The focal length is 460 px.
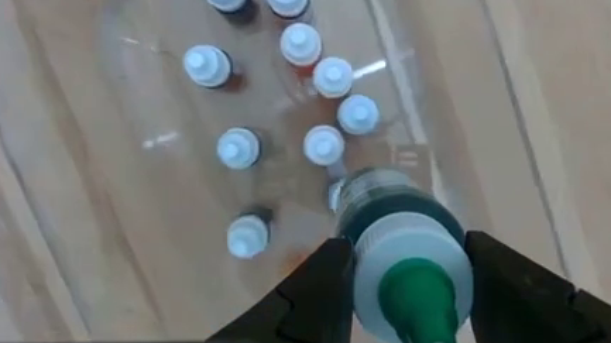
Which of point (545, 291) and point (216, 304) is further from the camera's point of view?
point (216, 304)

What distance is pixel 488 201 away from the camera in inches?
9.97

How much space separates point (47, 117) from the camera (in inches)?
10.14

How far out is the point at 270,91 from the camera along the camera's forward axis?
0.251 m

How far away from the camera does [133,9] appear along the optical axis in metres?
0.249

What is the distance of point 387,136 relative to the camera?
0.251 m

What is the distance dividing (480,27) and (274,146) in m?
0.132

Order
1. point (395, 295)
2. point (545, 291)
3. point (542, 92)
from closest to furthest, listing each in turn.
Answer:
point (545, 291)
point (395, 295)
point (542, 92)

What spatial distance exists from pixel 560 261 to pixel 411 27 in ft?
0.537

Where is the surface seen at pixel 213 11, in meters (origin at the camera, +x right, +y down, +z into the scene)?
(-0.047, -0.084, 0.248)

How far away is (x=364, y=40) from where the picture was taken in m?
0.246

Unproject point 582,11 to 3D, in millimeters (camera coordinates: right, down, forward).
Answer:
(157, -91, 240)

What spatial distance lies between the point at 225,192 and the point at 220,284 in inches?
2.05

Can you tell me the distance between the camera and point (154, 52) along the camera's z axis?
25.1cm

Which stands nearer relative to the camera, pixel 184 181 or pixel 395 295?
pixel 395 295

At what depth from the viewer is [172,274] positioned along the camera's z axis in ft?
0.867

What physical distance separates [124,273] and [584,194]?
0.267 meters
